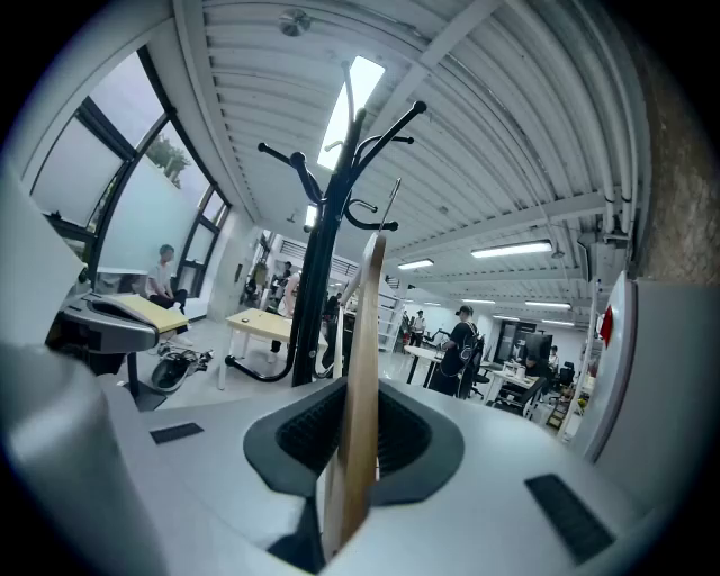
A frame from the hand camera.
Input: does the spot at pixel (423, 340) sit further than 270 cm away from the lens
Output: yes
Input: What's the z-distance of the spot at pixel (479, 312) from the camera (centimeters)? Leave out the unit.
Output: 453.8
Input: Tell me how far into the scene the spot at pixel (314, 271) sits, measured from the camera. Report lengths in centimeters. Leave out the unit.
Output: 27.3
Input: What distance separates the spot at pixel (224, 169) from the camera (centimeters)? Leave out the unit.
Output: 191.3
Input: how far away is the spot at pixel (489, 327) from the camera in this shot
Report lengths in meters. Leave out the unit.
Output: 4.457
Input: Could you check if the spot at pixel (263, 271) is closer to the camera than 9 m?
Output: yes
